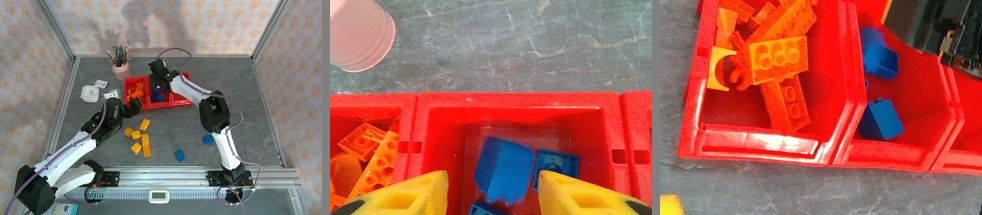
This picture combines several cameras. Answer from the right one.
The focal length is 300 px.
(1) What is the distance between the camera and the end bin located at (977, 138) (millimeters)? Number only.
Solution: 396
(2) which way to nudge the arm for the end bin located at (977, 138), left or right
Solution: right
